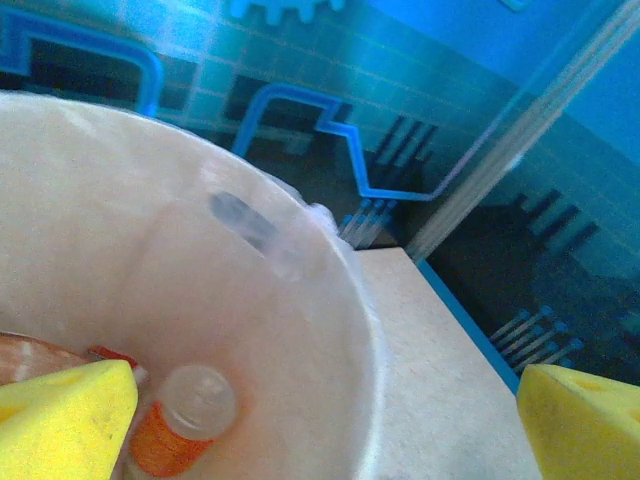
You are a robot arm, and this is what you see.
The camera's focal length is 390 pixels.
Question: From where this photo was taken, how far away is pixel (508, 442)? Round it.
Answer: 63 cm

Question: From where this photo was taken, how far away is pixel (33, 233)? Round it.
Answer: 26 cm

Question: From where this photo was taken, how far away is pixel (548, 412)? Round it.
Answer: 8 cm

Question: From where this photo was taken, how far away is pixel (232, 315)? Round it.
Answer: 31 cm

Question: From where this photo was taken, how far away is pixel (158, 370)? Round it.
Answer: 37 cm

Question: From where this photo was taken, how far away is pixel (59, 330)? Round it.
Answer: 33 cm

